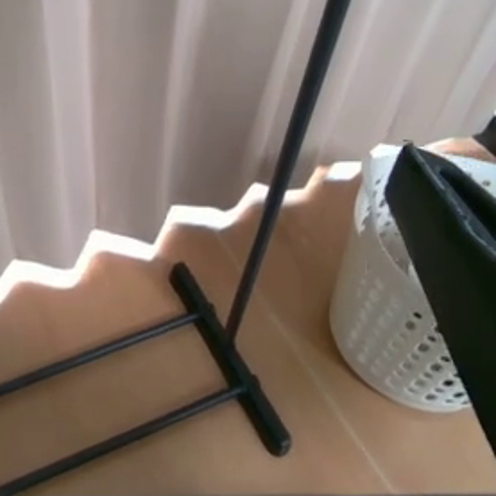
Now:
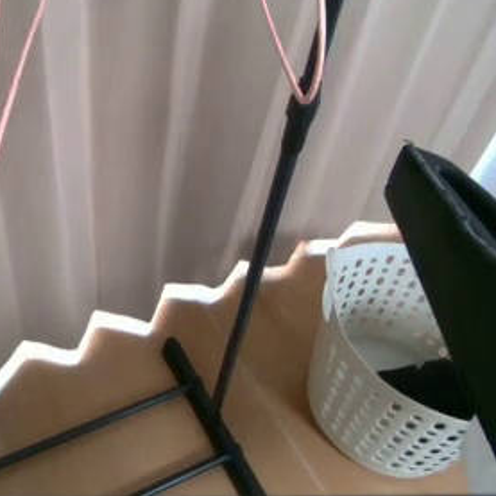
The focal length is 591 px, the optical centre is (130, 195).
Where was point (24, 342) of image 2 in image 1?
[14, 262]
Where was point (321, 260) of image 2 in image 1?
[345, 184]
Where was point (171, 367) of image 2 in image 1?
[179, 294]
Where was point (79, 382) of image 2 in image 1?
[76, 306]
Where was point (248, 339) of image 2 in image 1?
[263, 266]
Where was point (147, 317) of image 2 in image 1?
[151, 240]
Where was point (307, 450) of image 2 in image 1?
[329, 383]
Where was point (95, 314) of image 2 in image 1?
[93, 233]
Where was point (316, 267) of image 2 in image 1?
[337, 193]
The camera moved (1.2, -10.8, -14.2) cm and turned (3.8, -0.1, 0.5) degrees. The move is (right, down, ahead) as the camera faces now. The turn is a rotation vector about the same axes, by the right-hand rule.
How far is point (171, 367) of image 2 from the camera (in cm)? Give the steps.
In image 1: (179, 294)
Lens distortion: small
Without the rotation = (179, 294) rotated by (-3.8, 0.1, -0.5) degrees = (182, 334)
Shift in y = 334 - 367 = -33 px
Pixels from centre = 334 - 195 = 139 px
Depth = (focal length * move down - pixels from centre * move ahead) / shift = (591 * (-10.8) - 139 * (-14.2)) / (-33) = (-6382.8 - (-1973.8)) / (-33) = -4409 / (-33) = 133.6 cm
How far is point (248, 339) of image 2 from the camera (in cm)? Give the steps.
In image 1: (263, 266)
Lens distortion: small
Without the rotation = (263, 266) rotated by (-3.8, 0.1, -0.5) degrees = (266, 305)
Shift in y = 305 - 339 = -34 px
Pixels from centre = 305 - 195 = 110 px
Depth = (focal length * move down - pixels from centre * move ahead) / shift = (591 * (-10.8) - 110 * (-14.2)) / (-34) = (-6382.8 - (-1562)) / (-34) = -4820.8 / (-34) = 141.8 cm
